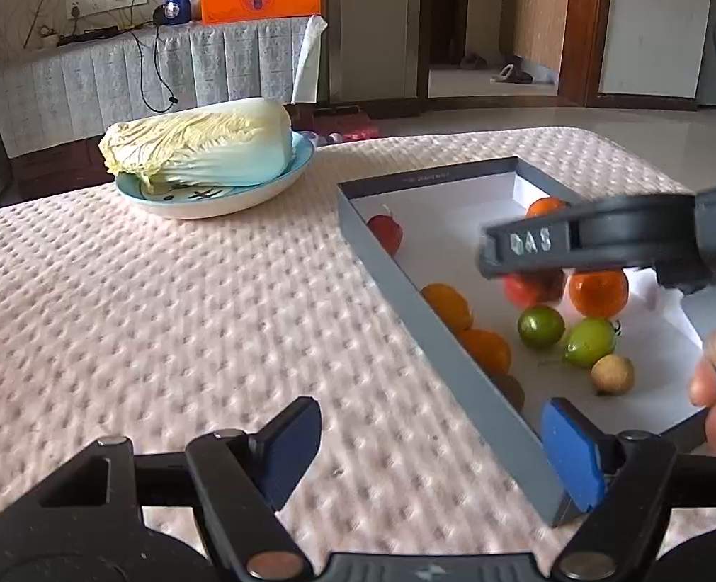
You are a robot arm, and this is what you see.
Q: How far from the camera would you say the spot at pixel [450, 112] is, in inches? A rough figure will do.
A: 96 inches from the camera.
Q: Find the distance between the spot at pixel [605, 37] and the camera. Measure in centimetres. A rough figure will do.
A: The spot at pixel [605, 37] sits about 233 centimetres away.
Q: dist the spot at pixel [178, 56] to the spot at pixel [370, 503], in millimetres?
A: About 1714 millimetres.
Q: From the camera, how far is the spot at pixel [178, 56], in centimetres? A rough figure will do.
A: About 157 centimetres.
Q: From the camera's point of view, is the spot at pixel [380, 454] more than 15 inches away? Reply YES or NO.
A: NO
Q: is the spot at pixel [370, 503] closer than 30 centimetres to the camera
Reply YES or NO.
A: YES
